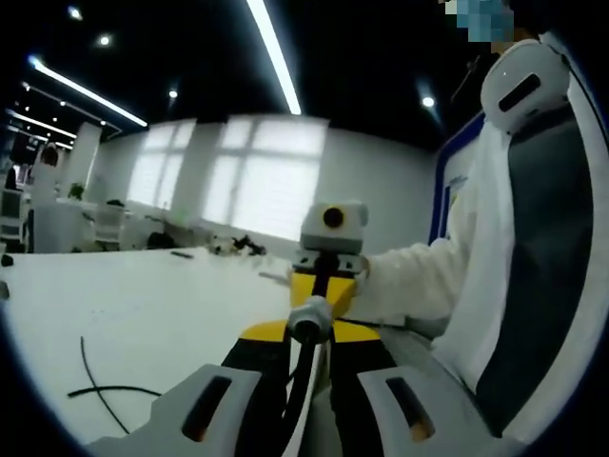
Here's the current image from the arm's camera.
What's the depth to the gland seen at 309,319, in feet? 0.3
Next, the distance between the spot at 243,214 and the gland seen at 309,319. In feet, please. 8.8
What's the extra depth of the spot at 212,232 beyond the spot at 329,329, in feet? 7.8
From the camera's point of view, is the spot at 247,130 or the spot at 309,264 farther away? spot at 247,130
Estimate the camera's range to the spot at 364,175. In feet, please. 8.1
